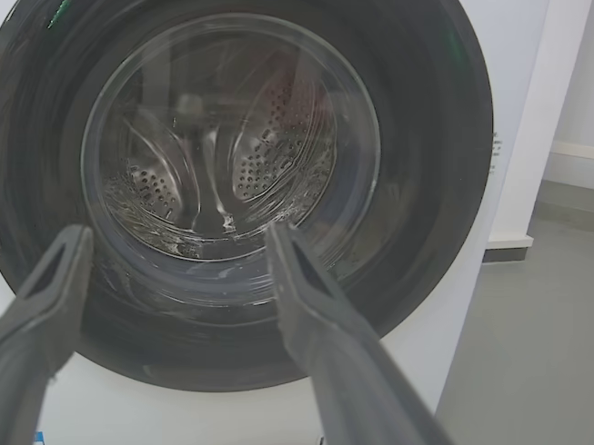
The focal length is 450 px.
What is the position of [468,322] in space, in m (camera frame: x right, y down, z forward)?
(0.374, 0.226, 1.129)

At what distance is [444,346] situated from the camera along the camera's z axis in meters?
0.645

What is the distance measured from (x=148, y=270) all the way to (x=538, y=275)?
1.192 m

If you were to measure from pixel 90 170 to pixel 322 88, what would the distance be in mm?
254

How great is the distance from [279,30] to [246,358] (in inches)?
13.86

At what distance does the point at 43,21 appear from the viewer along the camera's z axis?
0.323 meters

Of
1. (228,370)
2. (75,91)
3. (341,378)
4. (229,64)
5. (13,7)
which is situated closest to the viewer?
(341,378)

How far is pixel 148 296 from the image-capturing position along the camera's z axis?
0.487 metres

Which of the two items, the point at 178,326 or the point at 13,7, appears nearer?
the point at 13,7

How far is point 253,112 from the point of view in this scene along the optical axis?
18.92 inches

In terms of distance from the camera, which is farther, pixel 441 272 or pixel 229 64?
pixel 441 272

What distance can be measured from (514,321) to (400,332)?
2.167 feet

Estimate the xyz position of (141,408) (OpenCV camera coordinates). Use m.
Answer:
(-0.197, 0.241, 0.552)

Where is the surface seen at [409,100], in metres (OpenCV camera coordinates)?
(0.102, -0.116, 0.455)

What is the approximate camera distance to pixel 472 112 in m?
0.463

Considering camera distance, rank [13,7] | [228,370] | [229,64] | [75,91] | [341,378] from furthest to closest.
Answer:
[228,370], [229,64], [75,91], [13,7], [341,378]

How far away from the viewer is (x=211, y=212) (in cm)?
52.6

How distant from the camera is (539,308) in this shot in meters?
1.226

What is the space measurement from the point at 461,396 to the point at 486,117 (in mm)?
629

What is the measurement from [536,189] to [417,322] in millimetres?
958

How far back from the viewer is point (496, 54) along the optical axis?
48.7cm

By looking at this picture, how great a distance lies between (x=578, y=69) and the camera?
1802 mm

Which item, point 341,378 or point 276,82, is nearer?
point 341,378
